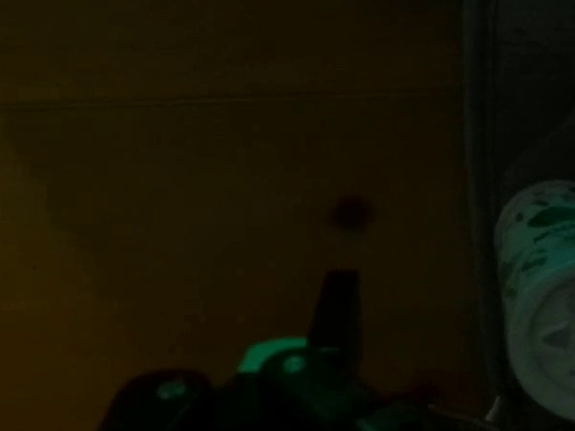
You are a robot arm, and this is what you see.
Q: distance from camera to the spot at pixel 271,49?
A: 24.6 centimeters
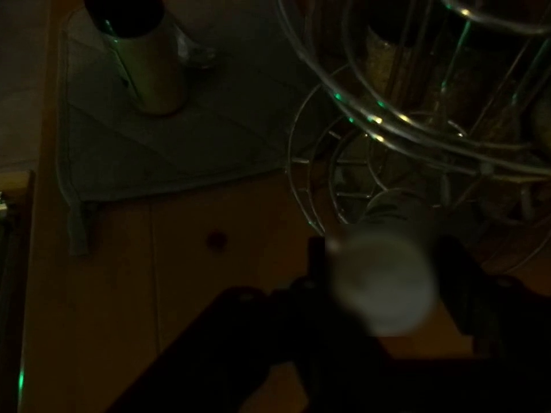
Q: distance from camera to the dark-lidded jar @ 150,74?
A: 29.3 centimeters
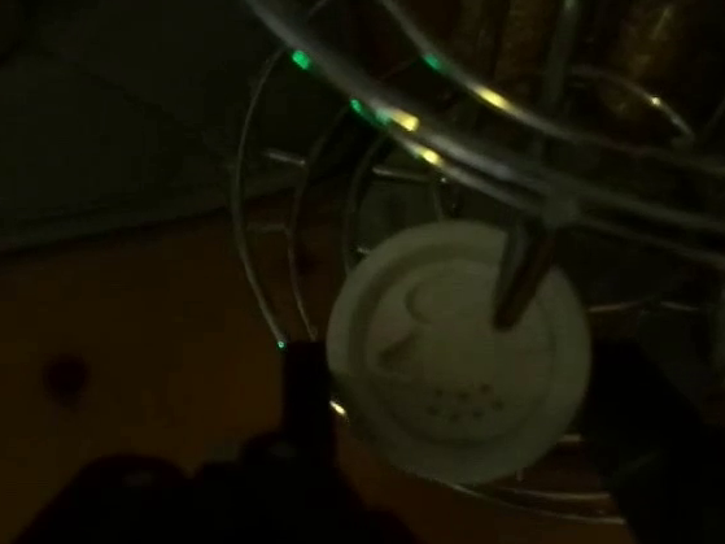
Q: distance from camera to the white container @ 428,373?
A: 15.3 centimeters
